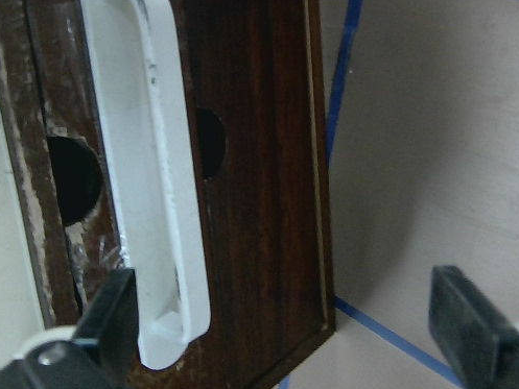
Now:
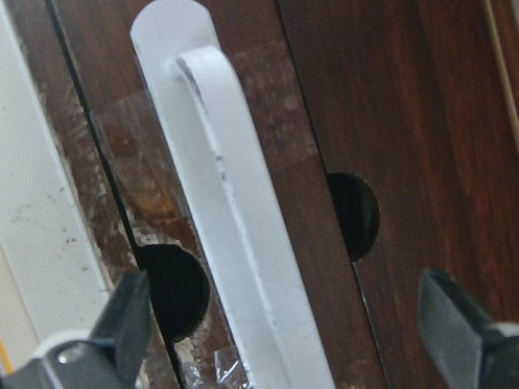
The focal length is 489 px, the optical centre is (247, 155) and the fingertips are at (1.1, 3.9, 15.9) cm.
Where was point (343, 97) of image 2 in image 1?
[214, 51]
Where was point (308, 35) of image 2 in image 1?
out of view
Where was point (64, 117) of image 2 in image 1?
[4, 5]
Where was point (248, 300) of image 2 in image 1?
[136, 193]
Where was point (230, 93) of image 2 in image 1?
[167, 19]
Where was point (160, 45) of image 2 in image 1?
out of view
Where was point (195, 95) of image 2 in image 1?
[141, 13]
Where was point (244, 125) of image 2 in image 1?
[174, 45]
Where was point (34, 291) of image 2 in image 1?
out of view
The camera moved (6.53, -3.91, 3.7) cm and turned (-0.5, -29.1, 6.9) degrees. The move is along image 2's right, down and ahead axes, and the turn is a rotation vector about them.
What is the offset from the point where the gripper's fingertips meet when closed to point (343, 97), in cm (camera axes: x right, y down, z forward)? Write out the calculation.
In image 1: (214, 51)
Lens distortion: small
Corrected for the turn = (214, 51) rotated by (0.5, 29.1, -6.9) degrees = (462, 25)
Parallax in x = 462 − 343 = 119 px
Pixels from centre = 462 − 247 = 215 px
Depth = (focal length × move right − pixels from centre × move ahead) / parallax = (489 × 6.53 − 215 × 3.7) / 119 = (3193.17 − 795.5) / 119 = 2397.67 / 119 = 20.1 cm
Right of the camera = (x − centre x) × depth / focal length = (343 − 247) × 20.1 / 489 = 3.9 cm
Down from the camera = (y − centre y) × depth / focal length = (97 − 155) × 20.1 / 489 = -2.4 cm
From the fingertips = (right, down, depth) − fingertips = (3.9, -2.4, 20.1) − (1.1, 3.9, 15.9) = (2.8, -6.3, 4.2) cm
Would closing now pinch that exact spot? no
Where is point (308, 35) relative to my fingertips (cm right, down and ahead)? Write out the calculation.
In image 1: out of view, so can't triangulate
Estimated depth ≈ 19.5 cm
Right of the camera = (x − centre x) × depth / focal length = (308 − 247) × 19.5 / 489 = 2.4 cm
Down from the camera = (y − centre y) × depth / focal length = (35 − 155) × 19.5 / 489 = -4.8 cm
From the fingertips = (right, down, depth) − fingertips = (2.4, -4.8, 19.5) − (1.1, 3.9, 15.9) = (1.3, -8.7, 3.6) cm
Would closing now pinch that exact spot? no
